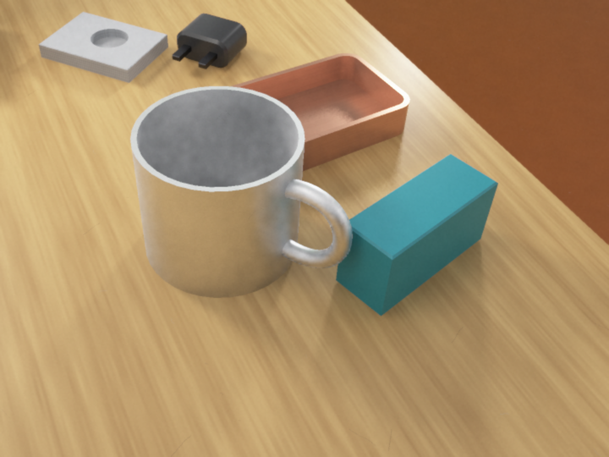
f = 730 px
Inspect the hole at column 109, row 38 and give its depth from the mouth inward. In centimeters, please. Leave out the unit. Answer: 0.7
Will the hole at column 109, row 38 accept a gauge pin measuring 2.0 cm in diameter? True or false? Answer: True.
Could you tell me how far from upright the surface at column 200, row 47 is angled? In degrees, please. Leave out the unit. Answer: 0
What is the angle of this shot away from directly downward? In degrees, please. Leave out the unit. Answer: 46
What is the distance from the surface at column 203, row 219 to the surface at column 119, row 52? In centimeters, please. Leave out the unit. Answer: 24.5
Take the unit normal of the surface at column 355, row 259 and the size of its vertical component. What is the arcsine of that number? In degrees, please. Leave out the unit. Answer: 0
